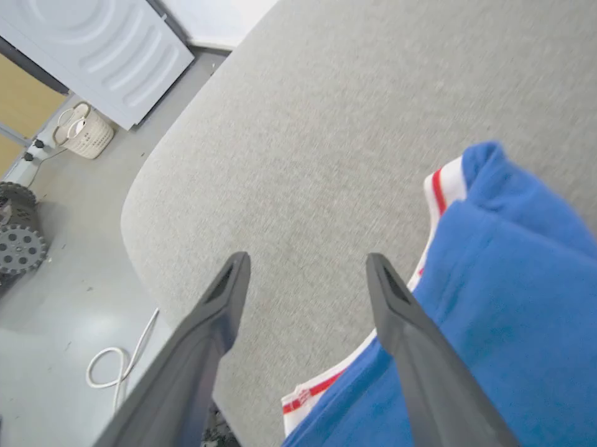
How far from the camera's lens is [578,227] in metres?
0.119

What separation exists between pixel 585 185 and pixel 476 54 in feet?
0.381

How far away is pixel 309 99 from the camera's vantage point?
0.831 feet

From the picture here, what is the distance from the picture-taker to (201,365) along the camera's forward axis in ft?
0.222

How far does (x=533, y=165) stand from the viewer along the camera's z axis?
14.8 centimetres

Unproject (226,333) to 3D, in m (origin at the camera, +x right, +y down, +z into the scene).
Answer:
(-0.019, 0.029, 0.081)

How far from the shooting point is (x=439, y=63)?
0.208m

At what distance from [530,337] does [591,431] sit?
0.038 meters

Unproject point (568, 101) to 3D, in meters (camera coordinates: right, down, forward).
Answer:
(0.145, -0.066, 0.154)

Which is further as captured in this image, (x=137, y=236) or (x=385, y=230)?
(x=137, y=236)

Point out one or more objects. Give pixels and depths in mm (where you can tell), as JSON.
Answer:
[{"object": "white ribbed panel", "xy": [86, 44]}, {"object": "cream basket", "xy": [83, 130], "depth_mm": 1378}]

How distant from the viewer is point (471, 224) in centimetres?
13.8

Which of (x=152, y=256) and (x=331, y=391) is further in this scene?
(x=152, y=256)

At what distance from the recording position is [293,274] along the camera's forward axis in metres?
0.199

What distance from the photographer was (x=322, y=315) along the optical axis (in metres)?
0.179

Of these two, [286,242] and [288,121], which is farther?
[288,121]

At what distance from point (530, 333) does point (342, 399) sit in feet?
0.292
